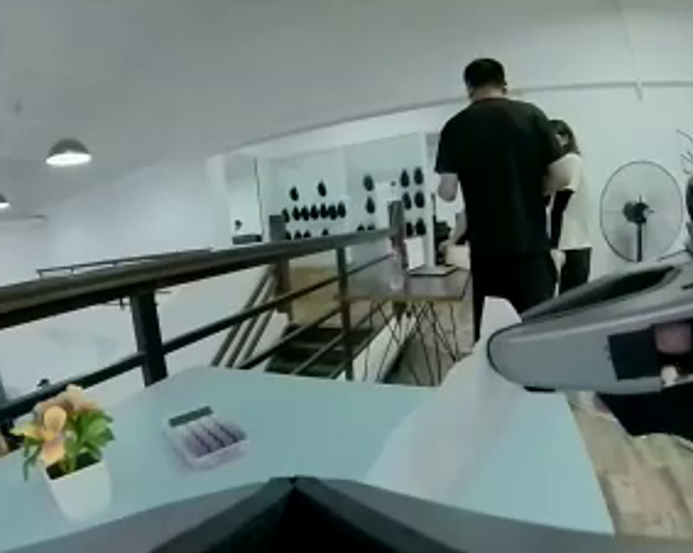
How far from the surface at 488,50 is the wipe @ 478,436? No need to be exact.
=> 12 feet.
what is distance of the surface at 248,6 to the camera
No need to be exact.
=> 10 feet.
Need depth of the surface at 204,174 from the camera. No need to be exact.
=> 14 feet.
Of the surface at 530,471 and the wipe @ 478,436, which is a longer way from the camera?
=> The surface at 530,471.
What's the range from the camera to the surface at 405,20? No need to be exact.
=> 10 feet.
Given the surface at 537,314 and the surface at 488,50, return the one closer to the camera.
=> The surface at 537,314.
Any idea how far the surface at 248,6 is from the surface at 530,471? No need to be exact.
=> 14 feet.
Quick sanity check: the surface at 307,485 more than 0.59 feet out from the camera? True or false?
=> False.
